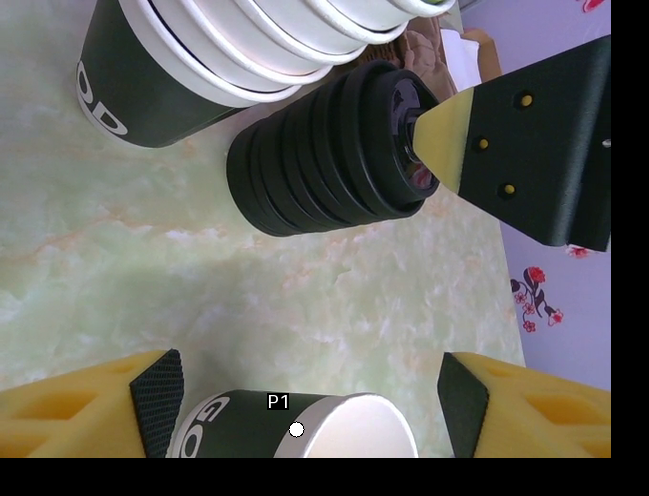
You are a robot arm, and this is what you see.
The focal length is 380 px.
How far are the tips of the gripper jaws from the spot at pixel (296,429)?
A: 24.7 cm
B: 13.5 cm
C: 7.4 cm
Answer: C
